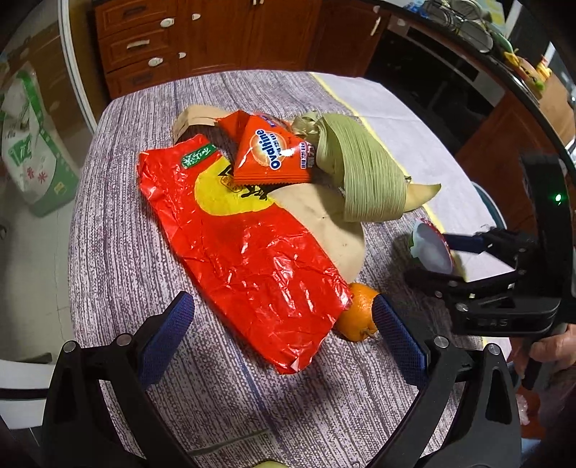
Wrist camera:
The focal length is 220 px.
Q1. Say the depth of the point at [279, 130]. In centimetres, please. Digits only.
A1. 16.6

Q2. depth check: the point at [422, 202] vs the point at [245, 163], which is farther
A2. point at [422, 202]

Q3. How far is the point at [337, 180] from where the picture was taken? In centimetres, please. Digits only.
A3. 14.9

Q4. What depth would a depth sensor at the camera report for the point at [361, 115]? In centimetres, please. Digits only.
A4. 29.1

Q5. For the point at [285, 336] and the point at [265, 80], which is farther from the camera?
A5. point at [265, 80]

